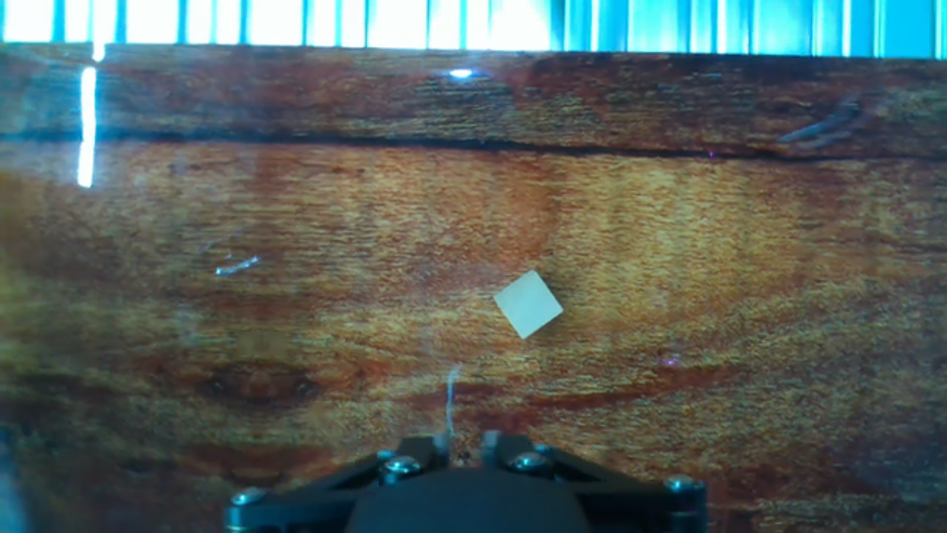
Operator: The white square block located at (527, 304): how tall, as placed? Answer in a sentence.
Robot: Its top is 25 millimetres up.
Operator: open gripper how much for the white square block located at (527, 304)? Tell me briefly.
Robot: 30 millimetres
